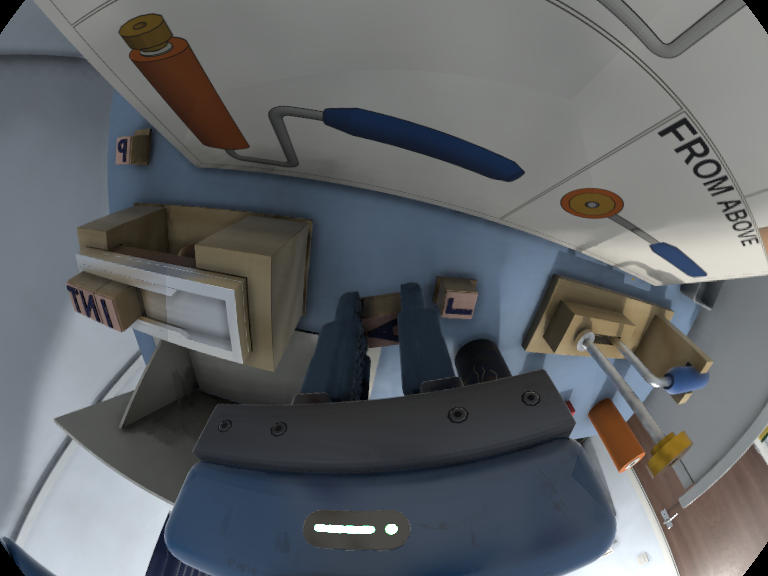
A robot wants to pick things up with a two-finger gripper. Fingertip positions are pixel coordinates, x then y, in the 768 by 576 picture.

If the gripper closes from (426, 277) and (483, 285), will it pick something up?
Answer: Yes

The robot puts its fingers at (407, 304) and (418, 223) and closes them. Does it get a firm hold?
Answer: No

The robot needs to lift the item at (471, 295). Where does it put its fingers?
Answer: [[446, 329], [468, 251]]

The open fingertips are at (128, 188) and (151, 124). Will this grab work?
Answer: No

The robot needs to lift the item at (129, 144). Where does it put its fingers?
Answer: [[127, 130], [154, 168]]

